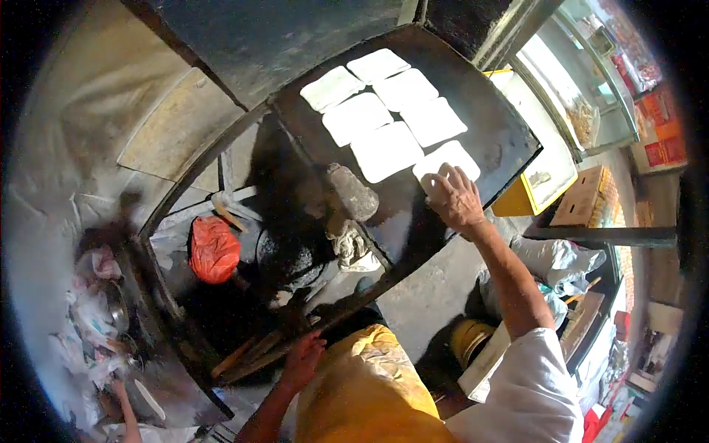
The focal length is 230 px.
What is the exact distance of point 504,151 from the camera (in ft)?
1.589

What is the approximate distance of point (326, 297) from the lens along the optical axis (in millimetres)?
1154

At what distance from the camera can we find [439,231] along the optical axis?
1.632 ft

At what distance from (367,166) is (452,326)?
113.6 cm

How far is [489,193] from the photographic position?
0.486m

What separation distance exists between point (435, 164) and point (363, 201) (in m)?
0.199

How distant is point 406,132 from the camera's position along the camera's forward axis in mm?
504

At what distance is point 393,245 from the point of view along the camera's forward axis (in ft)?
1.660

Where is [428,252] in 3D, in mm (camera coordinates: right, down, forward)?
(184, 64, 502)

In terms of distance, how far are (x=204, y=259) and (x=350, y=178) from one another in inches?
35.30

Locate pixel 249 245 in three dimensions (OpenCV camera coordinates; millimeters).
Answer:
(-517, 105, 1099)

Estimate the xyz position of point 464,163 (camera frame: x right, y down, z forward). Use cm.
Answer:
(28.2, -14.9, 48.6)

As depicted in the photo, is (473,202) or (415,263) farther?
(415,263)

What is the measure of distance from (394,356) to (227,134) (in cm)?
81.8

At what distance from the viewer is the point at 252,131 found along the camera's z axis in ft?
2.171

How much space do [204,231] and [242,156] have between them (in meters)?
0.453

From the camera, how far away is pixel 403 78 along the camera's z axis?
20.00 inches

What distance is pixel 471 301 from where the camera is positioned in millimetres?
1150

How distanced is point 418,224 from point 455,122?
0.285m
